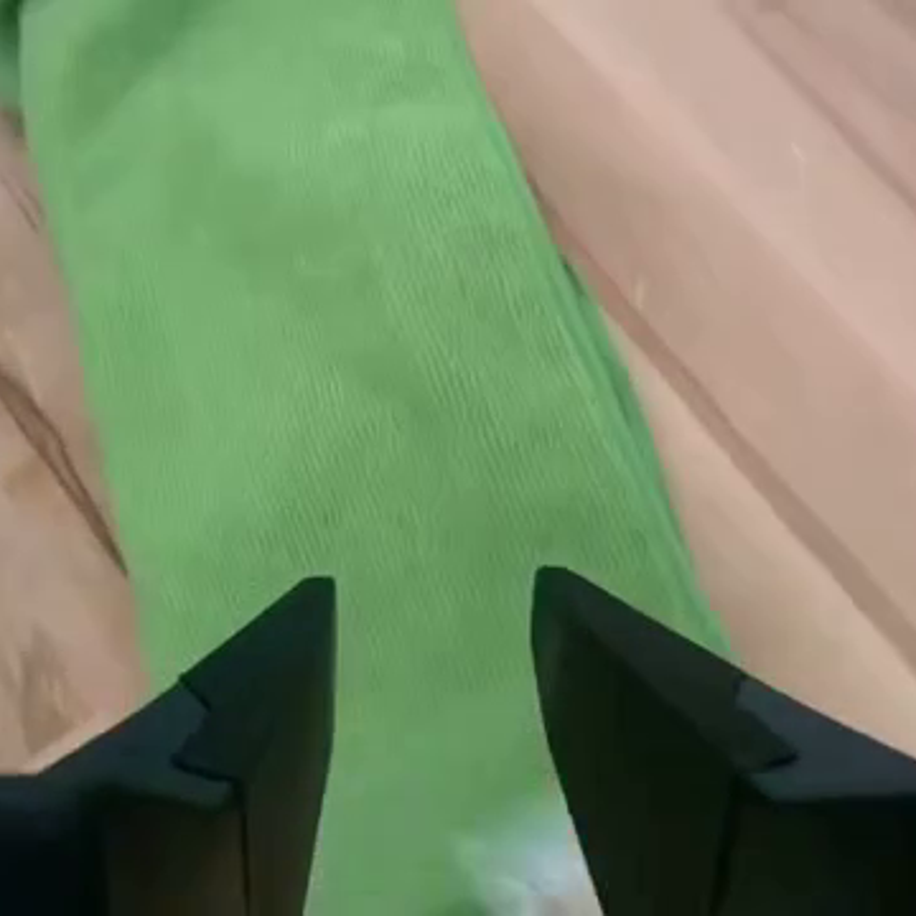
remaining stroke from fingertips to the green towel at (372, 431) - 11 centimeters
